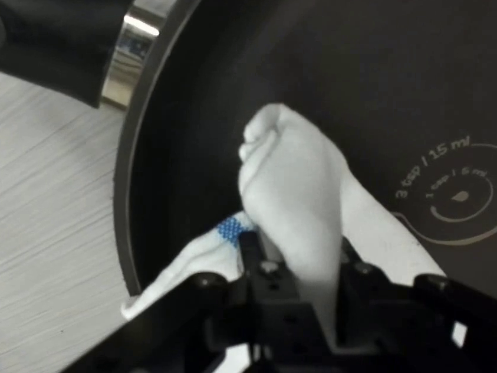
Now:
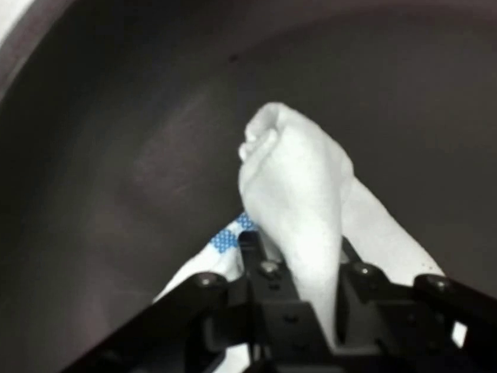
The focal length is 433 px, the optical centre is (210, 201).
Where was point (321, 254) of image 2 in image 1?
moved
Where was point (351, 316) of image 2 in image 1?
on the gripper
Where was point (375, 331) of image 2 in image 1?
on the gripper
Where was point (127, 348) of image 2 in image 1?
on the gripper
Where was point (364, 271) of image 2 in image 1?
on the gripper
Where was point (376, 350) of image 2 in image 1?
on the gripper
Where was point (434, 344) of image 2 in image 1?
on the gripper
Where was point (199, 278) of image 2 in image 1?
on the gripper
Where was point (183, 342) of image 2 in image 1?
on the gripper
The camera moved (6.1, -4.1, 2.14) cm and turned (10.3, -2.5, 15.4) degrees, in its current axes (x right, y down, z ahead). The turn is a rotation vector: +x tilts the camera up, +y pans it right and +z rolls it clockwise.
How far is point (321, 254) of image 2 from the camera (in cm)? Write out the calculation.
Same point in image 1: it moved, so can't triangulate
Depth ≈ 13.2 cm
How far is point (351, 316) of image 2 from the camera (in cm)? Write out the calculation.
Same point in image 1: it moves with the camera, so can't triangulate
Depth ≈ 11.9 cm
